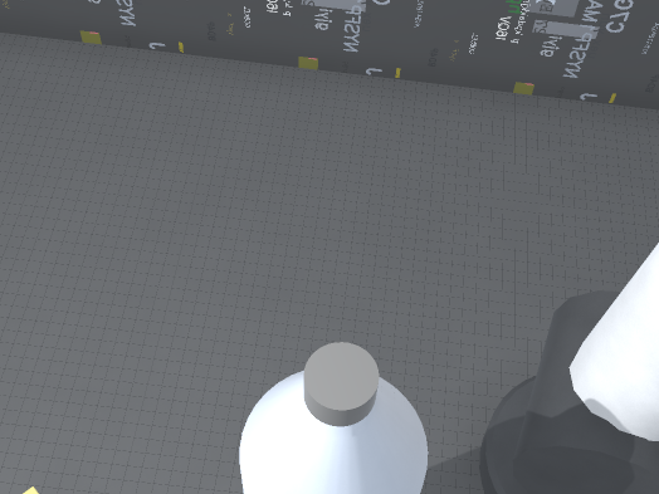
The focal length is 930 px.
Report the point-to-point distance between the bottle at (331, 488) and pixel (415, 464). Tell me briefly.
Best guess: 46 millimeters.
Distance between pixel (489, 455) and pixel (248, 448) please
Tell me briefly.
270 millimeters or so.
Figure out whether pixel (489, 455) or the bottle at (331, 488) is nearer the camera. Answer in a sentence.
The bottle at (331, 488) is closest.
